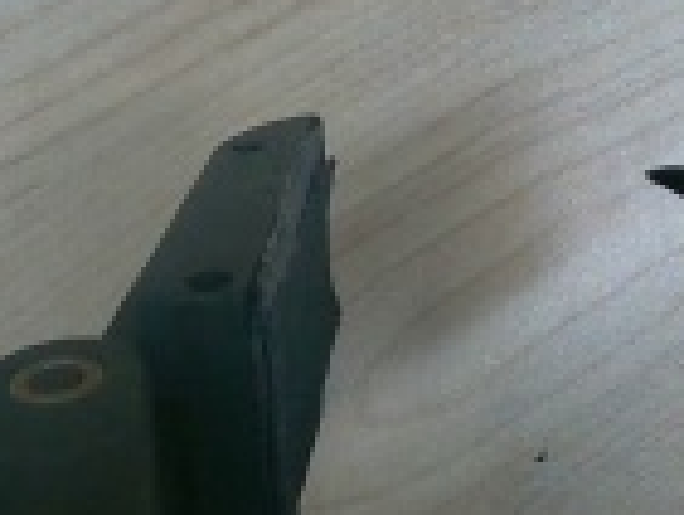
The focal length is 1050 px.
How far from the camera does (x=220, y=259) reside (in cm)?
8.3

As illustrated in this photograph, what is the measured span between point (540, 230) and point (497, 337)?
15mm

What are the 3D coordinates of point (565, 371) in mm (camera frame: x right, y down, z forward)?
(29, 15, 134)

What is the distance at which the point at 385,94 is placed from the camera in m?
0.128

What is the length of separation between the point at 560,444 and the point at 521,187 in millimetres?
34

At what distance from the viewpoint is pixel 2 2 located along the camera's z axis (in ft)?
0.407

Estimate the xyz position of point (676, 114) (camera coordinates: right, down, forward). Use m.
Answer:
(0.043, -0.018, 0.131)

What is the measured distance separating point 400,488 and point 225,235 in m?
0.060

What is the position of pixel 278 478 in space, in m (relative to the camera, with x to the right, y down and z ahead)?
(-0.005, 0.017, 0.082)

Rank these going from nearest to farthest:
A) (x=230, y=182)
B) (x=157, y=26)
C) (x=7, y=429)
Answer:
(x=7, y=429) → (x=230, y=182) → (x=157, y=26)

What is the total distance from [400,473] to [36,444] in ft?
0.232

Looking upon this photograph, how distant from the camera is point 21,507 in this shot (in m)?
0.066

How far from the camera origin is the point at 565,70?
129 millimetres

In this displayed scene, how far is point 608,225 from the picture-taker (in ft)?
0.433

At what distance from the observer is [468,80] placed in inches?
5.06

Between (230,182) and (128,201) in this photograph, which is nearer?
(230,182)

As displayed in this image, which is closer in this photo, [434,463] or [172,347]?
[172,347]

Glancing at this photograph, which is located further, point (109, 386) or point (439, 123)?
point (439, 123)

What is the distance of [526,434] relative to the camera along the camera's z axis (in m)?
0.135

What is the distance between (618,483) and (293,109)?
0.211ft

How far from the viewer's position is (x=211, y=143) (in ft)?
0.419

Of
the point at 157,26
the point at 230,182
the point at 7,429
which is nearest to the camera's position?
the point at 7,429

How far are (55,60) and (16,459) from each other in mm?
67
